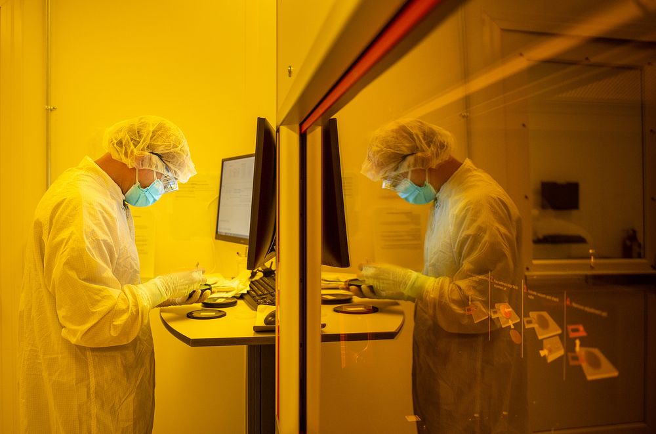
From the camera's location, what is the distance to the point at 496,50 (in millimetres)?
301

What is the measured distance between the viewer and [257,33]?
2.30 meters

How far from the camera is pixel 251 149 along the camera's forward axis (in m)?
2.30

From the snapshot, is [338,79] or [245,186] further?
[245,186]

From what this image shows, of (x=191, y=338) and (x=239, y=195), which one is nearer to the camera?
(x=191, y=338)

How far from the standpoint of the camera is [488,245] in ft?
1.18

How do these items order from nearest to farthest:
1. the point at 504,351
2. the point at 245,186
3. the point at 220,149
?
1. the point at 504,351
2. the point at 245,186
3. the point at 220,149

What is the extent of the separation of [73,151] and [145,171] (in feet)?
2.92

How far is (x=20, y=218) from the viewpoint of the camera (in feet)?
6.67

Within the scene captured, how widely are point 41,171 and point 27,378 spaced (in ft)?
3.96

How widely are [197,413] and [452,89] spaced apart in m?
2.33

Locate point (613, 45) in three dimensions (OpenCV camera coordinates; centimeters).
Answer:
(15, -9, 21)

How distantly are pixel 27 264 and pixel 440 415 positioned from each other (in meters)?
1.29

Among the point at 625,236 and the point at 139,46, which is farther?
the point at 139,46

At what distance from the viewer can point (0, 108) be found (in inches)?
79.9

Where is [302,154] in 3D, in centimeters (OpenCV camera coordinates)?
(-6, -15, 97)

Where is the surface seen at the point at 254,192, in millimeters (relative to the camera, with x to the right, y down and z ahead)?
(-206, -68, 1156)

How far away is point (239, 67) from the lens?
2.29m

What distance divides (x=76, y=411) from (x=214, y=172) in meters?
1.33

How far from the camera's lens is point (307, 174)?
0.96 m

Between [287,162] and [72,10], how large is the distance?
1953 millimetres

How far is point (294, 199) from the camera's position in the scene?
3.11 ft

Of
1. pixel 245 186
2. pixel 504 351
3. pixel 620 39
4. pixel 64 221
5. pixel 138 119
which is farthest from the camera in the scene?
pixel 245 186
